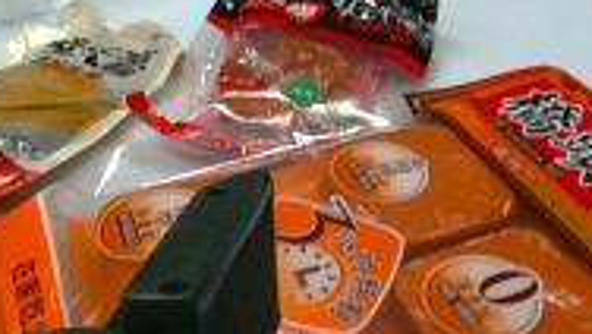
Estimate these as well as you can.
closer to viewer the point at (574, 20) vs the point at (237, 77): the point at (237, 77)
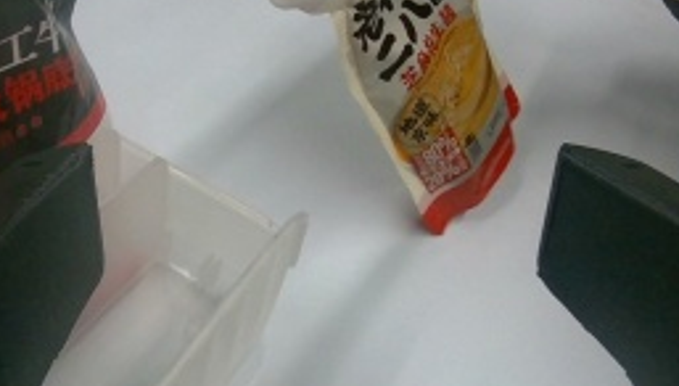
closer to viewer the point at (191, 212) vs the point at (672, 302): the point at (672, 302)
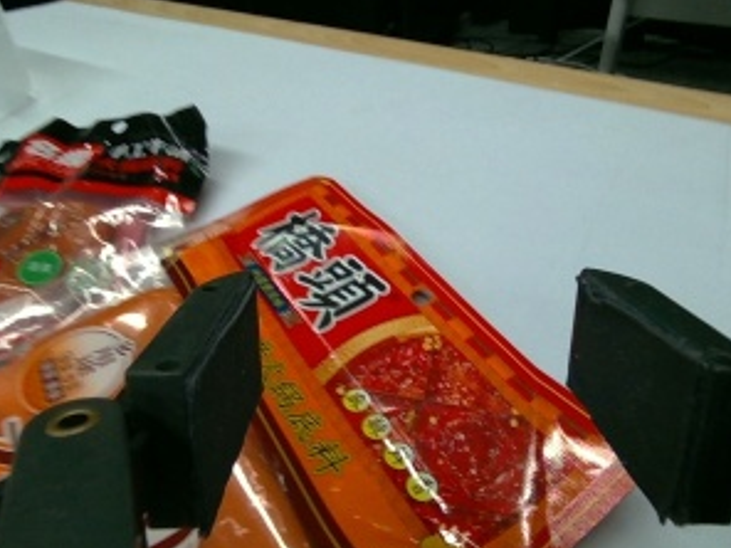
closer to viewer the point at (23, 408) vs the point at (591, 253): the point at (23, 408)
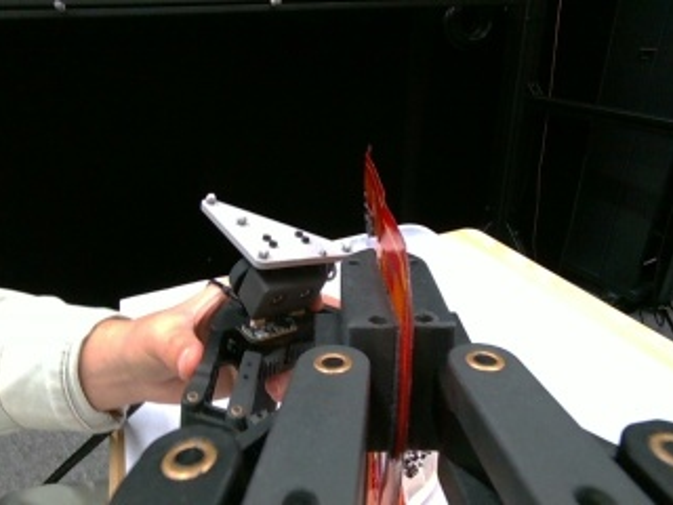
closer to viewer the point at (306, 421) vs the point at (543, 352): the point at (306, 421)
